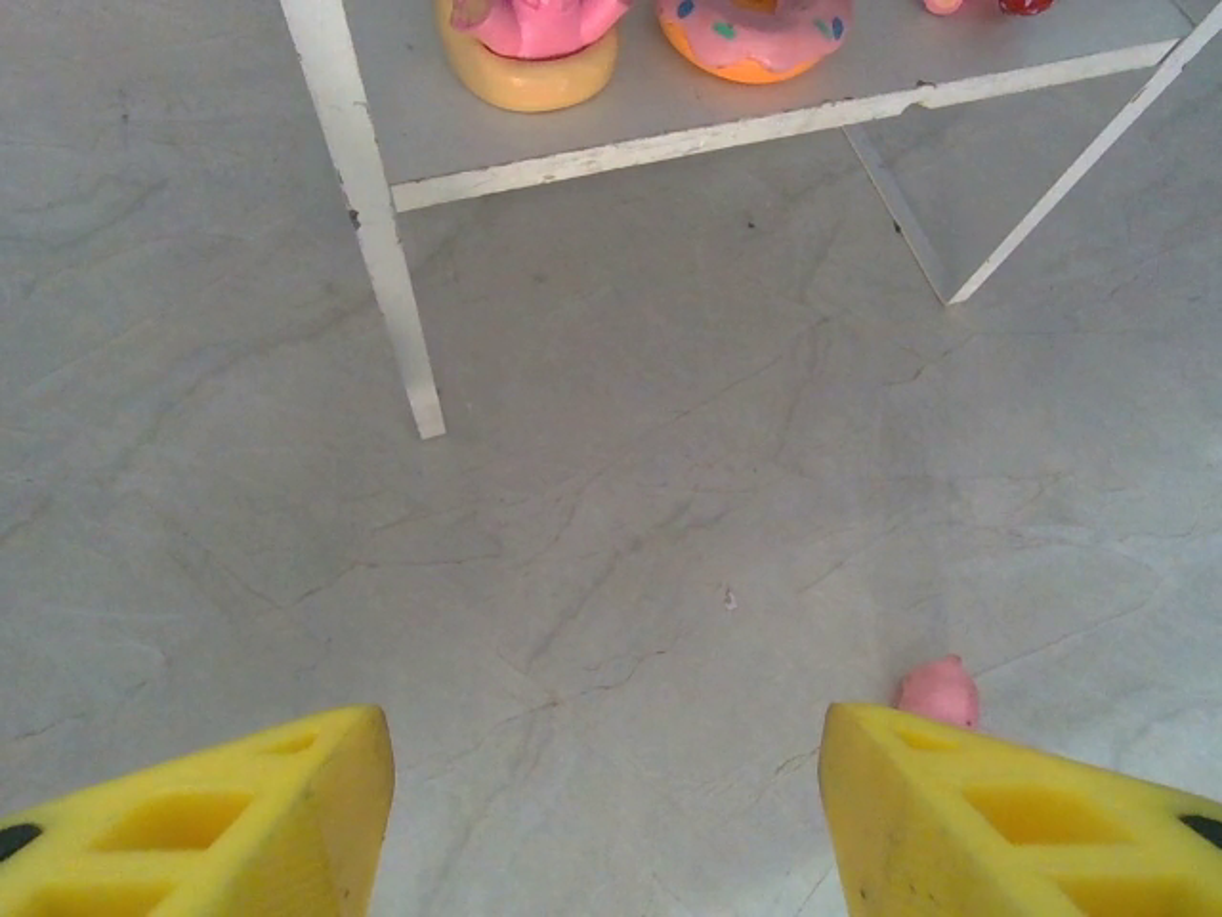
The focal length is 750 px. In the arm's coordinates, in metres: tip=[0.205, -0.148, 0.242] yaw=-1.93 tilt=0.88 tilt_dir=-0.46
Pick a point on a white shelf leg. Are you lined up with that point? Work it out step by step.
White shelf leg: at (319, 29)
Spot straight below the gripper: (538, 782)
Offset right in the image ≈ -0.056 m
Offset up in the image ≈ 0.137 m
Image right, in the arm's axes = (cos(yaw), sin(yaw)) = (cos(-1.93), sin(-1.93)) = (-0.352, -0.936)
Image up, in the arm's axes = (-sin(yaw), cos(yaw)) = (0.936, -0.352)
Move = offset right · image right + offset up · image up = -0.056 · (-0.352, -0.936) + 0.137 · (0.936, -0.352) = (0.148, 0.004) m
New position = tip + move = (0.205, -0.148) + (0.148, 0.004) = (0.353, -0.144) m
Length of the move = √(0.148² + 0.004²) = 0.148 m
Lined up (within 0.02 m)? 0.148 ≥ 0.02, so no
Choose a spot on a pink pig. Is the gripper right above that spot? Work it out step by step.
Pink pig: at (940, 692)
Spot straight below the gripper: (538, 782)
Offset right in the image ≈ 0.161 m
Offset up in the image ≈ 0.032 m
Image right, in the arm's axes = (cos(yaw), sin(yaw)) = (cos(-1.93), sin(-1.93)) = (-0.352, -0.936)
Image up, in the arm's axes = (-sin(yaw), cos(yaw)) = (0.936, -0.352)
Move = offset right · image right + offset up · image up = 0.161 · (-0.352, -0.936) + 0.032 · (0.936, -0.352) = (-0.027, -0.162) m
New position = tip + move = (0.205, -0.148) + (-0.027, -0.162) = (0.178, -0.310) m
Length of the move = √((-0.027)² + (-0.162)²) = 0.164 m
Lined up (within 0.02 m)? 0.164 ≥ 0.02, so no
